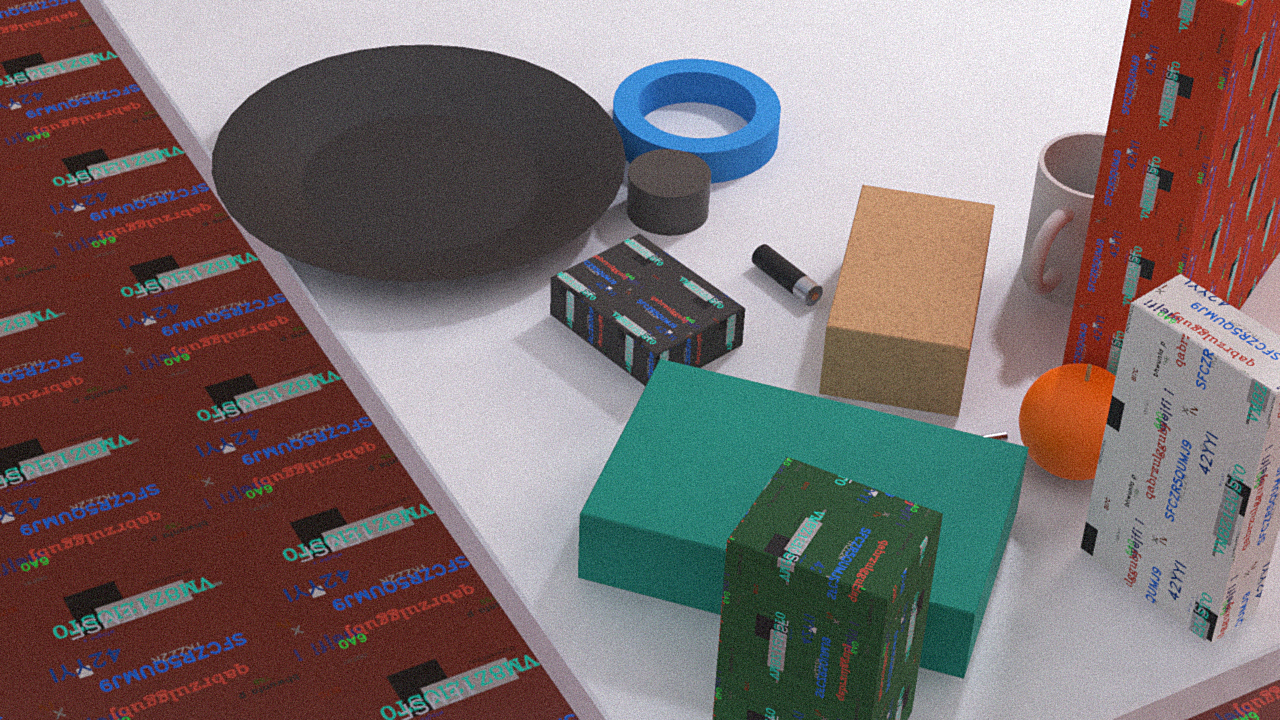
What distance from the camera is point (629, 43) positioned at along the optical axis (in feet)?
5.501

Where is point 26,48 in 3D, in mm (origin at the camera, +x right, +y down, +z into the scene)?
(-711, -361, 2865)

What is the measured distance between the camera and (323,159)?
61.10 inches

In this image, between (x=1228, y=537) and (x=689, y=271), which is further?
(x=689, y=271)

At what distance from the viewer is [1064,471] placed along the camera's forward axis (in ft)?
4.358

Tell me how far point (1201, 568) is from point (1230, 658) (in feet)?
0.168

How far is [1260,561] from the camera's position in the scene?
1.244 metres

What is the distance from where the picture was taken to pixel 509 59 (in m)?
1.614

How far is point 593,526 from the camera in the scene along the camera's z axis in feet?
4.106

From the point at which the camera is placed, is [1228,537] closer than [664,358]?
Yes

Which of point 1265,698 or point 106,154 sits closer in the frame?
point 1265,698

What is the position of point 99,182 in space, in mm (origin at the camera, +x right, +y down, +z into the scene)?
(-583, -191, 2667)

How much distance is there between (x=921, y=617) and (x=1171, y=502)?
0.529 feet

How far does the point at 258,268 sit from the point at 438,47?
0.982m

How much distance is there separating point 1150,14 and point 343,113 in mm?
572

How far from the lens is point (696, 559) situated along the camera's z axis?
124.2 cm

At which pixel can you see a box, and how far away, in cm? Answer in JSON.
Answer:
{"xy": [907, 300], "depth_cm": 138.8}

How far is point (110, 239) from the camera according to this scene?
8.497ft
